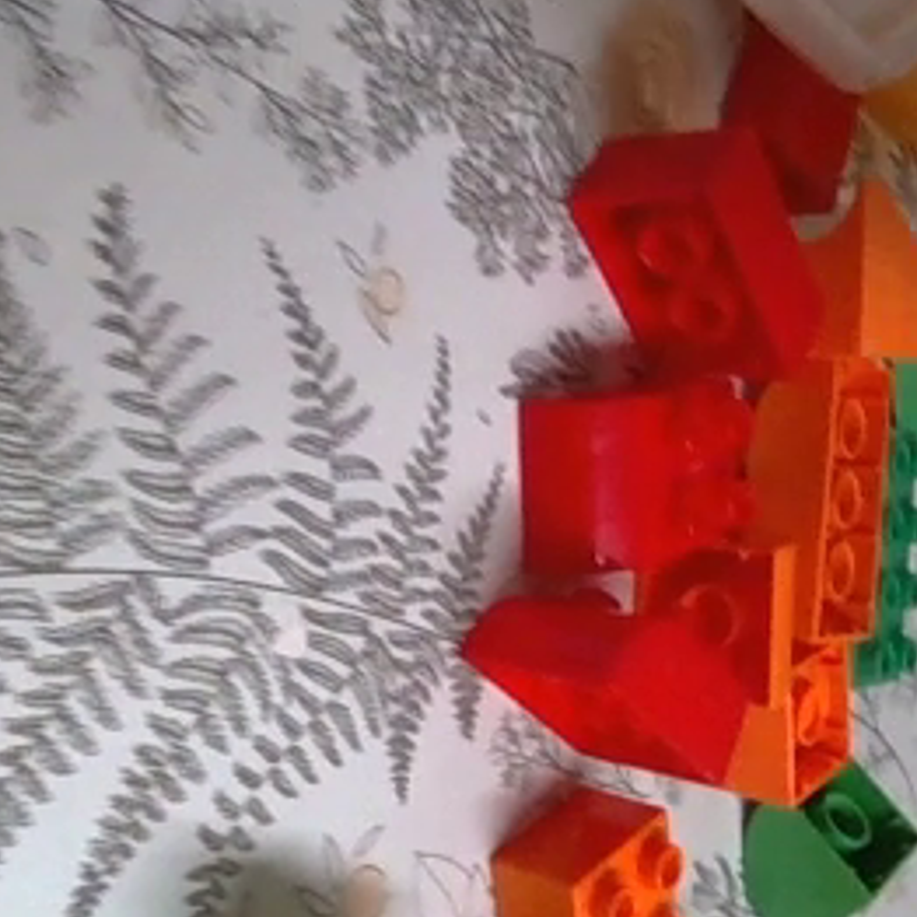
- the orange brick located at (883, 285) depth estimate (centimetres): 29.3
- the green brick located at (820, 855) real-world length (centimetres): 4.2
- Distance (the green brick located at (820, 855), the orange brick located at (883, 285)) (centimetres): 13.0
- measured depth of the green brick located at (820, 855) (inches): 12.2
